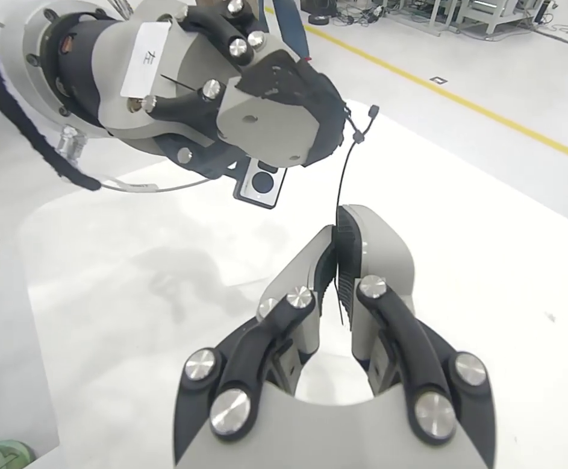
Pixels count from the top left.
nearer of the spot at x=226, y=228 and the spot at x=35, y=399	the spot at x=226, y=228
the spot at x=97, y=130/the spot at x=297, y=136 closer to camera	the spot at x=297, y=136
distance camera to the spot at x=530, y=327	25 cm
